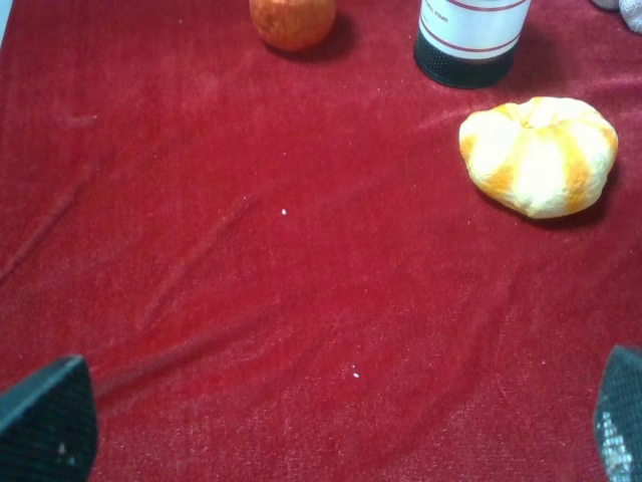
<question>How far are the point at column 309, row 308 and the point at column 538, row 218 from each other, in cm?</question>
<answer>16.9</answer>
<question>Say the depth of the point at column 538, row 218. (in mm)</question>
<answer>420</answer>
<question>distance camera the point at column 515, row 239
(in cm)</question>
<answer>42.1</answer>
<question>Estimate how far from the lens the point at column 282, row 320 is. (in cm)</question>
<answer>39.1</answer>
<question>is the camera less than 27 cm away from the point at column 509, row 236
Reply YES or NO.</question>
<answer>NO.</answer>
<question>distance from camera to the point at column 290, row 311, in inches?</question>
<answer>15.5</answer>
